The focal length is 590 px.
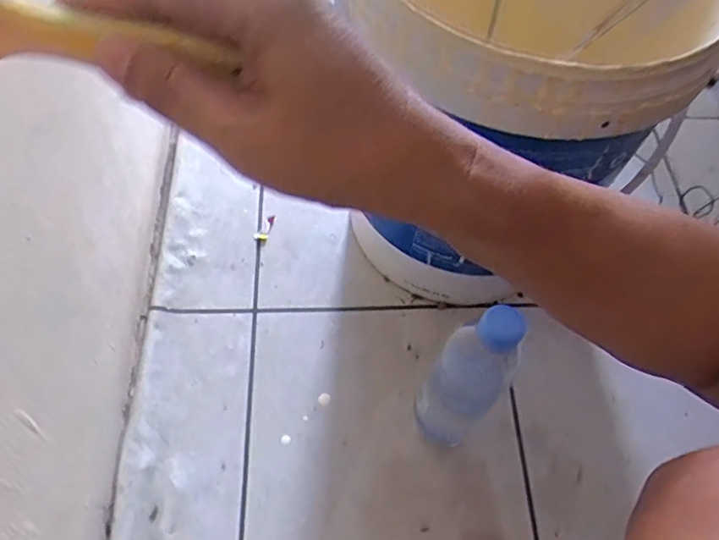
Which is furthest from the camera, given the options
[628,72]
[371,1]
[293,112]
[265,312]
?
[265,312]

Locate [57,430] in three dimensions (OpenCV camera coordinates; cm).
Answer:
(-23.6, 12.5, 46.3)

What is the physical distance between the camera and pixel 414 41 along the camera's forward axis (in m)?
0.407

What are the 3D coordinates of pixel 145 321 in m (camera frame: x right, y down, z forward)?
(-0.242, 0.058, 0.667)

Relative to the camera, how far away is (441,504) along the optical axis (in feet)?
1.945

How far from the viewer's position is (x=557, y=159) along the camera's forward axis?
0.458m

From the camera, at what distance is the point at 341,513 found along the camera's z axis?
0.580 meters

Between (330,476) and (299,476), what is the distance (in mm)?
31

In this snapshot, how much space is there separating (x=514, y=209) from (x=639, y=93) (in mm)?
231

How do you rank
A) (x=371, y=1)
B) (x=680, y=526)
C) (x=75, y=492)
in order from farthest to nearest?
(x=75, y=492) → (x=371, y=1) → (x=680, y=526)

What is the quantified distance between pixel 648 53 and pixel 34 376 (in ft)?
2.016

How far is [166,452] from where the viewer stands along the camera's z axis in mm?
594

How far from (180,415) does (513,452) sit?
0.345 meters

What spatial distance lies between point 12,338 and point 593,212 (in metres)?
0.368

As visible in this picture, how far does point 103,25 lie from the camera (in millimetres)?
211

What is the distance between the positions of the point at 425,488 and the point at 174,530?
0.805 ft

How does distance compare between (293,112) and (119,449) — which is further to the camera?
(119,449)

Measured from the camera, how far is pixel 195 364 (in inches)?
25.30

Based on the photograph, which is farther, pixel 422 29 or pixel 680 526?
pixel 422 29

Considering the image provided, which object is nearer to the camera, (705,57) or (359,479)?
(705,57)

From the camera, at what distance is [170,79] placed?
0.659ft

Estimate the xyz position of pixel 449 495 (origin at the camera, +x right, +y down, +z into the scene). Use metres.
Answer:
(0.091, 0.227, 0.596)

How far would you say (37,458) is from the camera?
1.401 feet
